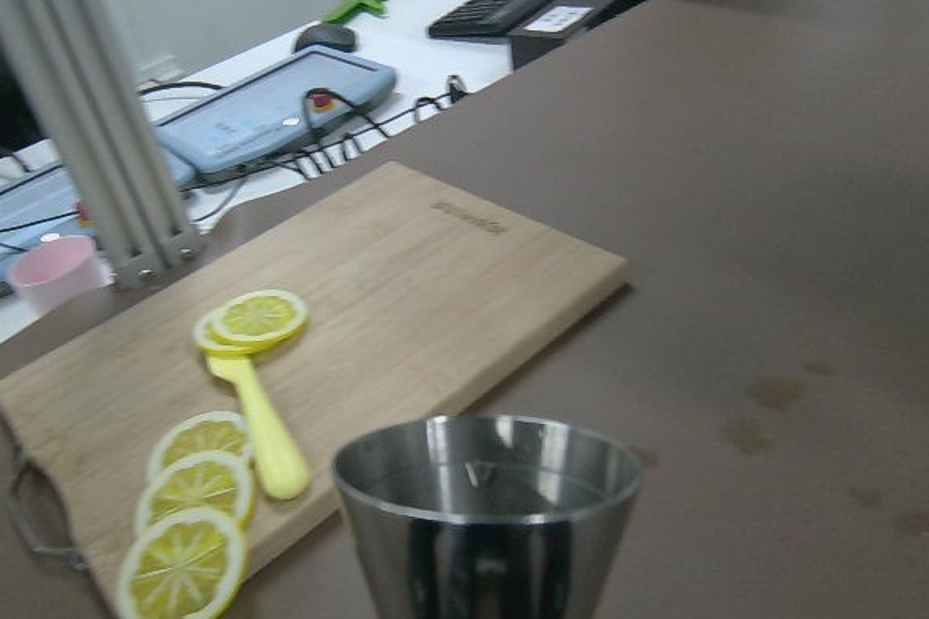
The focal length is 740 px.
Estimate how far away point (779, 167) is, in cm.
52.7
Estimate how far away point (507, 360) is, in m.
0.412
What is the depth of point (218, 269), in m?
0.528
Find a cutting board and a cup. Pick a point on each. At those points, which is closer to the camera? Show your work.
Cutting board: pixel (434, 287), depth ≈ 46.7 cm
Cup: pixel (486, 522), depth ≈ 9.4 cm
Depths: 9.4 < 46.7
Answer: cup
